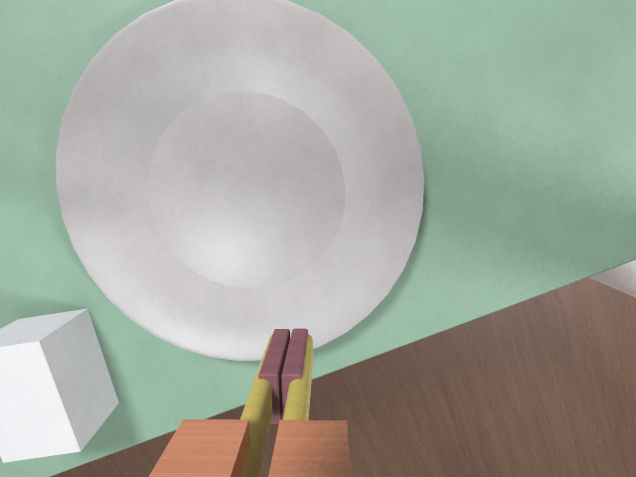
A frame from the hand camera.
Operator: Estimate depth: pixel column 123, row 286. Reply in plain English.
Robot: Pixel column 123, row 286 appears at a camera distance of 253 millimetres.
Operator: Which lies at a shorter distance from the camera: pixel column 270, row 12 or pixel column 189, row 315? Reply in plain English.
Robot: Out of pixel column 270, row 12 and pixel column 189, row 315, closest to the camera is pixel column 270, row 12.
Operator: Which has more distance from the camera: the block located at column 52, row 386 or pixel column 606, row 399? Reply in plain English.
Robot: Of pixel column 606, row 399 and the block located at column 52, row 386, the more distant from the viewpoint is pixel column 606, row 399.
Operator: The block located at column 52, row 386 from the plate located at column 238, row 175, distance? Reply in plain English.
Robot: The actual distance between the block located at column 52, row 386 and the plate located at column 238, row 175 is close to 194 millimetres.
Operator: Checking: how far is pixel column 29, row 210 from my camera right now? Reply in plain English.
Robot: Along the camera's viewing axis, pixel column 29, row 210 is 256 millimetres out.
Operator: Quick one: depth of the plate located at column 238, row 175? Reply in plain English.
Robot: Seen from the camera, the plate located at column 238, row 175 lies at a depth of 249 millimetres.
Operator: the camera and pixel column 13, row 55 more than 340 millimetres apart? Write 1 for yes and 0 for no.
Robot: 0
